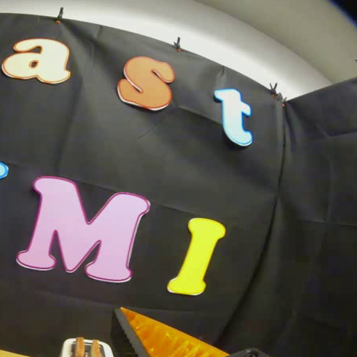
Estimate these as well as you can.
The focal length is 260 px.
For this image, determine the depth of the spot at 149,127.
It's roughly 32.9 inches from the lens.

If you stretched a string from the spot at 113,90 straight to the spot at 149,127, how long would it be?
Approximately 7.1 inches.

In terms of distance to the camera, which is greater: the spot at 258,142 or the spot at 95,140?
The spot at 258,142 is farther.

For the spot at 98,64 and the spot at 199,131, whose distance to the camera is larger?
The spot at 199,131.

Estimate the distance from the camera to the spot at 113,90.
31.5 inches, roughly.

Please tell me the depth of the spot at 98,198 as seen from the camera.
That's 28.3 inches.

